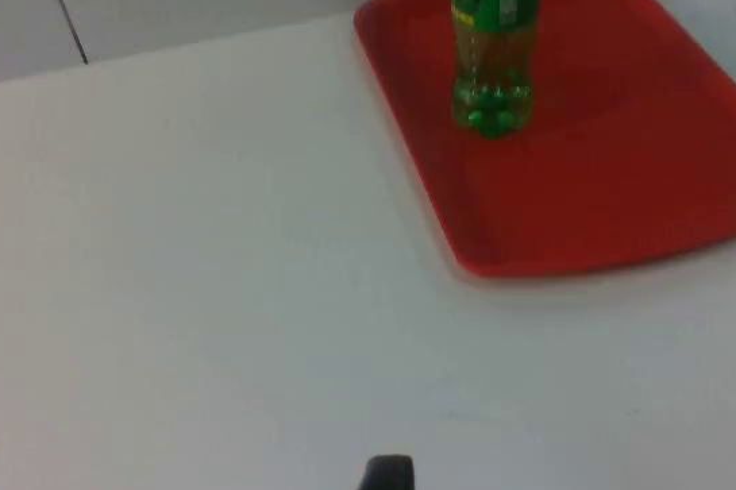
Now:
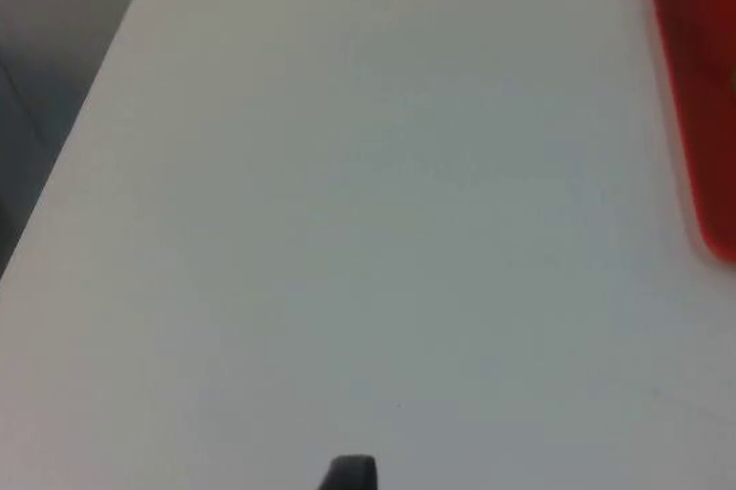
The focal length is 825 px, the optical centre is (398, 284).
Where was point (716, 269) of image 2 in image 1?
[477, 288]
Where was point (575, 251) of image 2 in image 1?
[350, 303]
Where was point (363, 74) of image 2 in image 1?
[102, 176]
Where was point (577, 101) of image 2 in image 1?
[319, 160]
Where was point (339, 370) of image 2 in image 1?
[141, 486]
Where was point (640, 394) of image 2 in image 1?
[438, 423]
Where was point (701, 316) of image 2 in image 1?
[474, 335]
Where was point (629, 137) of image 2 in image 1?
[374, 183]
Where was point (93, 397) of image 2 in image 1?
out of view
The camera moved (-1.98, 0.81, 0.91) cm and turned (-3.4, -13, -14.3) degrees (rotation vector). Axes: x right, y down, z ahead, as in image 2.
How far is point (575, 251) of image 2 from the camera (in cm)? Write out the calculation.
Match in image 1: (350, 303)
Lens distortion: small
Corrected for the turn = (350, 303) rotated by (3.4, 13, 14.3) degrees = (540, 265)
Disparity in x = 540 - 575 = -35 px
Pixels from centre = 540 - 398 = 142 px
Depth = (focal length * move right - pixels from centre * move ahead) / disparity = (825 * (-1.98) - 142 * 0.91) / (-35) = (-1633.5 - 129.22) / (-35) = -1762.72 / (-35) = 50.4 cm
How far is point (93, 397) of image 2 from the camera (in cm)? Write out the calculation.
Match in image 1: out of view, so can't triangulate
Estimated depth ~ 46.9 cm
